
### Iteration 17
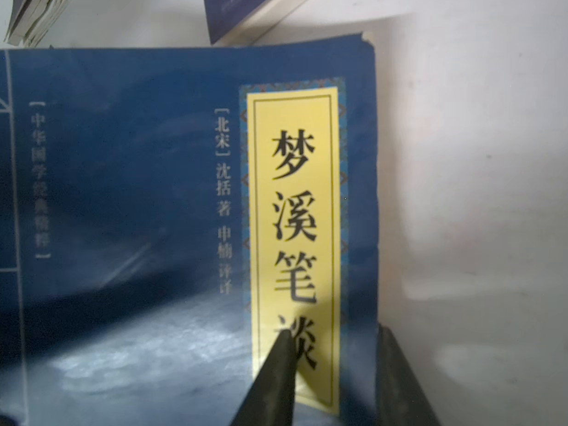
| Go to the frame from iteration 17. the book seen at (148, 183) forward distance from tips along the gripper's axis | 3.3 cm |

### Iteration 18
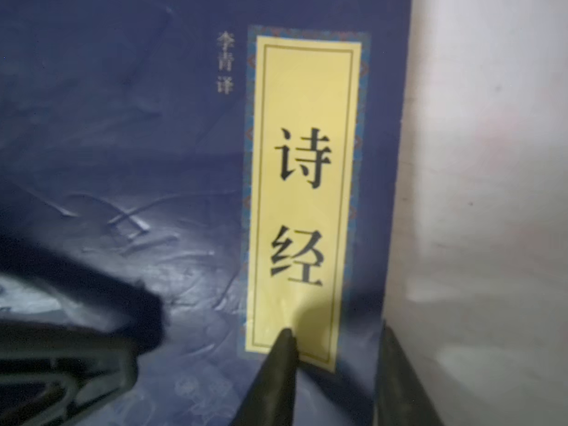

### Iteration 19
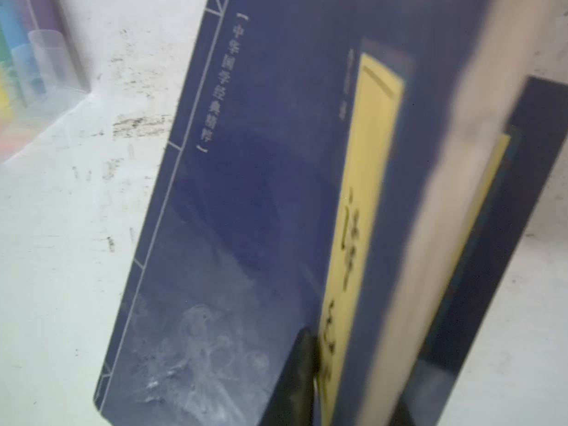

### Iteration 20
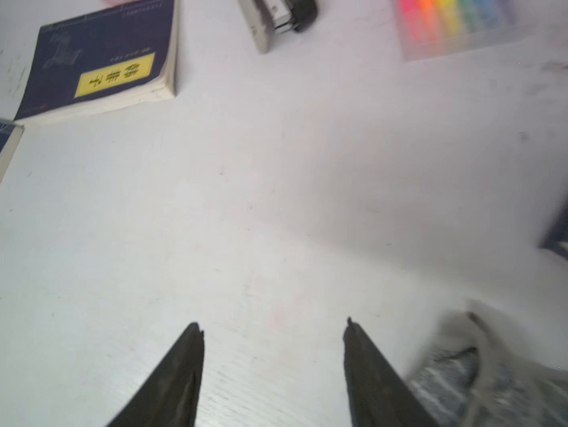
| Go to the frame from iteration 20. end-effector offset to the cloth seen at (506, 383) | 14.3 cm to the right, 8.2 cm down and 3.3 cm forward |
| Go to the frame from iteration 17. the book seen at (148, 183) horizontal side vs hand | left |
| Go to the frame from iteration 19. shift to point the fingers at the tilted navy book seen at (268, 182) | 2.2 cm to the left and 3.4 cm up |
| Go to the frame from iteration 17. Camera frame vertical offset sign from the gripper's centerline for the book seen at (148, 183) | up |
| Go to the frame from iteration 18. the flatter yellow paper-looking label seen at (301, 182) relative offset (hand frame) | 0.8 cm to the left, 4.5 cm up and 1.6 cm forward |
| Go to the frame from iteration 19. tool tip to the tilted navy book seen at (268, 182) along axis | 3.5 cm |
